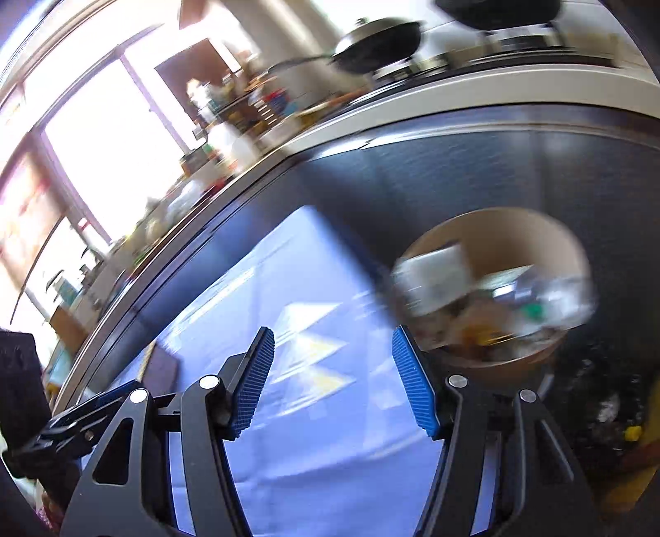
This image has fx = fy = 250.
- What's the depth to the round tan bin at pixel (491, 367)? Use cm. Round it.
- ~16 cm
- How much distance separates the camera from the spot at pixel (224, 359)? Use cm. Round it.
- ~29 cm
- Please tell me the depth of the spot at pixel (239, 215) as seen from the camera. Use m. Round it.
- ~0.78 m
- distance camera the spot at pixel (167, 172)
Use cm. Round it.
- ~107 cm
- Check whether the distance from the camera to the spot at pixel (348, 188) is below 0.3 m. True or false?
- false
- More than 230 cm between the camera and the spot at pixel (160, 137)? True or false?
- false
